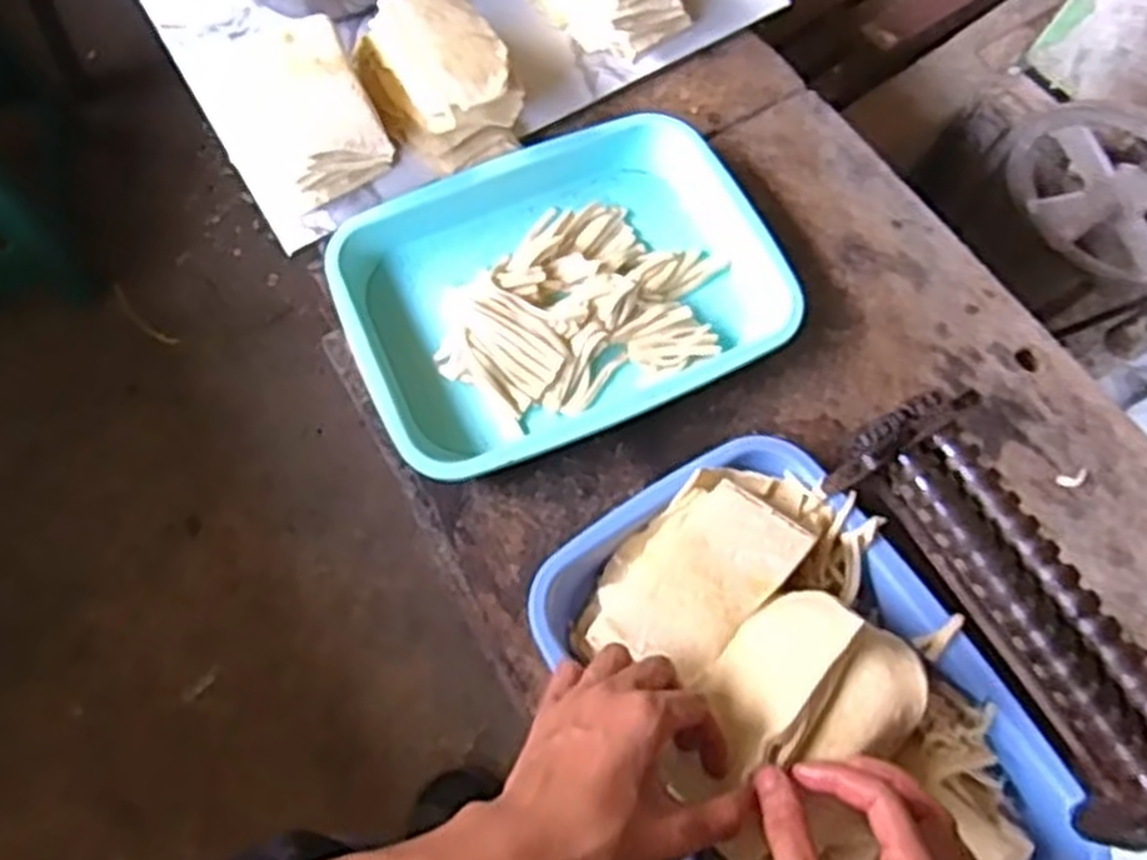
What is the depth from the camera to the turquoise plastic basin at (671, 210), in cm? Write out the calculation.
Opposite edges: (358, 371), (757, 210)
Actual size across the view ≈ 32.7 cm
Size in pixels = √((757 - 358)² + (371 - 210)²) = 430 px
Focal length ≈ 980 px
Distance from the camera = focal length × actual size / size in pixels = 980 × 32.7 / 430 = 74.5 cm
